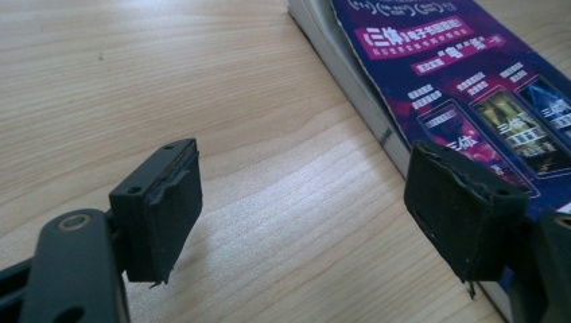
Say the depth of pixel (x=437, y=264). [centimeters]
The camera is 13 centimeters from pixel (x=437, y=264).

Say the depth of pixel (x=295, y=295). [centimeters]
The camera is 11 centimeters from pixel (x=295, y=295).

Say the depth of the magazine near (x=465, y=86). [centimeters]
The camera is 19 centimeters from the magazine near (x=465, y=86).

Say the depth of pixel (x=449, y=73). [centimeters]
The camera is 20 centimeters from pixel (x=449, y=73).

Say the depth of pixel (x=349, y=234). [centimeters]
The camera is 13 centimeters from pixel (x=349, y=234).

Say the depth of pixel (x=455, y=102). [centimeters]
The camera is 18 centimeters from pixel (x=455, y=102).

